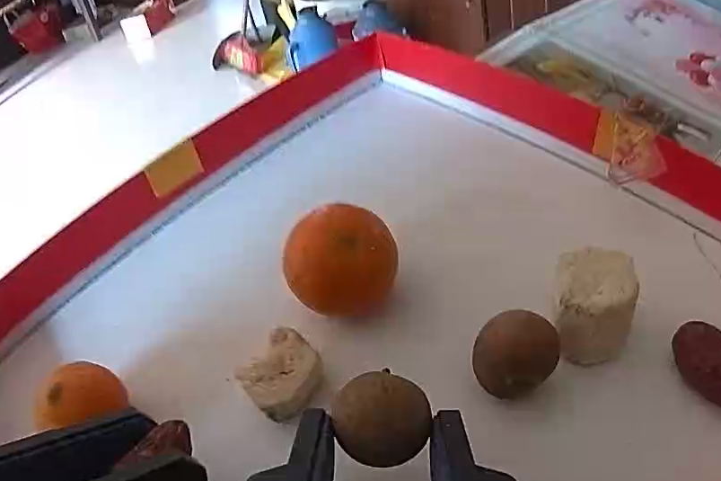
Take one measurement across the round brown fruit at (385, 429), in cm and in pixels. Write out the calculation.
Actual span ≈ 2.1 cm
Edges: (371, 372), (394, 465)
Span in the image = √((394 - 371)² + (465 - 372)²) = 96 px
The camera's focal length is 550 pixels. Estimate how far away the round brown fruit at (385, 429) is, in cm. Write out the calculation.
Depth = focal length · actual span / span in the image = 550 · 2.1 / 96 = 12.0 cm
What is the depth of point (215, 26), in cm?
254.4
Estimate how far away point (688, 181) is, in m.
0.181
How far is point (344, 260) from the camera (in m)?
0.157
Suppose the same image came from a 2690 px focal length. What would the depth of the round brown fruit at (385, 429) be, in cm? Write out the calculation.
Depth = focal length · actual span / span in the image = 2690 · 2.1 / 96 = 58.8 cm
